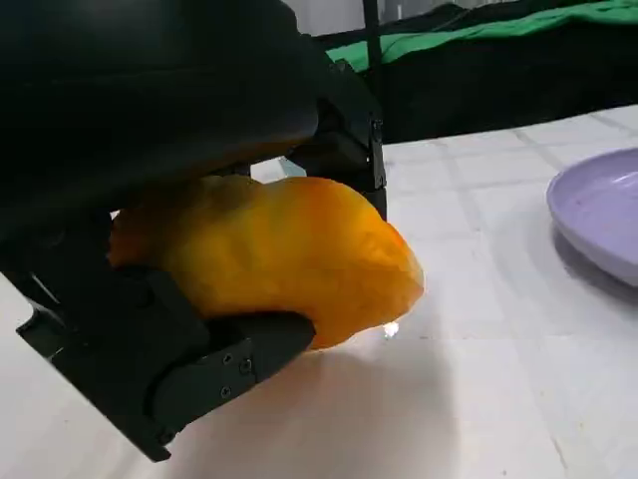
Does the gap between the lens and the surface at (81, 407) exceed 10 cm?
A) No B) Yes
B) Yes
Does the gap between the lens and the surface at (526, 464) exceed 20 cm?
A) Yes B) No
B) No
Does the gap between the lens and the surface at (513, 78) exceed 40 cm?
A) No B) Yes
B) Yes
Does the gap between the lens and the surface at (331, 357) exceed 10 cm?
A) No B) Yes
B) Yes
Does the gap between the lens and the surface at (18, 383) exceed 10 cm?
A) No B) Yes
B) Yes
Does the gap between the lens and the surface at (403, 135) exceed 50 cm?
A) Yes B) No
A) Yes
